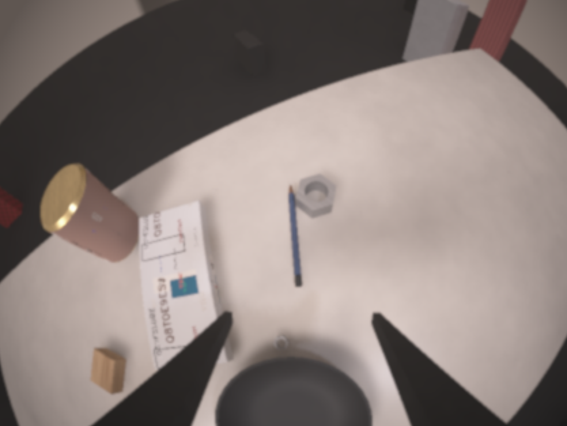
Query: Tell me how far into the scene the nut at pixel column 278, row 346 sits, measured from the camera.
A) 31 cm
B) 45 cm
C) 21 cm
D) 14 cm
Result: C
Query: Tell me how far into the scene the box at pixel column 177, row 281 sits, measured from the camera.
A) 23 cm
B) 40 cm
Result: A
Query: Tell me how far into the scene the bowl at pixel column 293, row 414 sits, measured from the camera.
A) 33 cm
B) 60 cm
C) 18 cm
Result: C
Query: Tell me how far into the scene the pencil at pixel column 294, row 238 sits, measured from the camera.
A) 16 cm
B) 10 cm
C) 25 cm
Result: C
